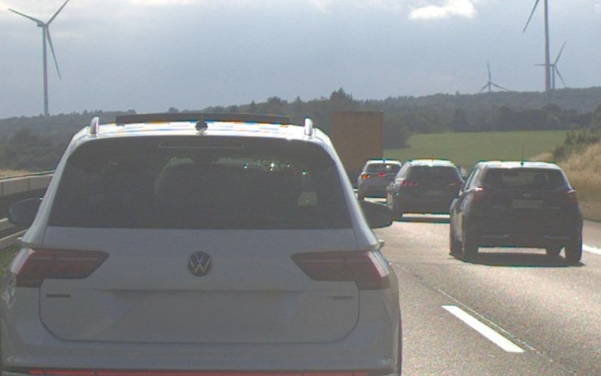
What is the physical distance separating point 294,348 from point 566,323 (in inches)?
492

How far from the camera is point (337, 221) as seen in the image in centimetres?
1084

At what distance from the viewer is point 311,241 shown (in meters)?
10.8

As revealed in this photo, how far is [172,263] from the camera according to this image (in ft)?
35.3

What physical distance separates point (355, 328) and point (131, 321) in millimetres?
934

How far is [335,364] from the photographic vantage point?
10745mm

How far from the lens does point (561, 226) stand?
37223mm

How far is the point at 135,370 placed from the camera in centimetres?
1069

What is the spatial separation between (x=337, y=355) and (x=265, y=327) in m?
0.38

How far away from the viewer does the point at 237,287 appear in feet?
36.1

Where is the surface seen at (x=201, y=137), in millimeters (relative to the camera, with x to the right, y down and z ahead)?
(-426, -219, 11185)

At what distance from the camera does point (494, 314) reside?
24.5 meters

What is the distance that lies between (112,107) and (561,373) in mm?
7783

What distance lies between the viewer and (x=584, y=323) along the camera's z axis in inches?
906

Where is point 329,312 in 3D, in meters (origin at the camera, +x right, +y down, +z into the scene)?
(0.12, 0.52, 10.81)

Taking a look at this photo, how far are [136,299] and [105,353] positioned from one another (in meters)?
0.39

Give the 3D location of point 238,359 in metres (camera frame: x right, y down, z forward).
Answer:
(-0.27, 0.72, 10.98)
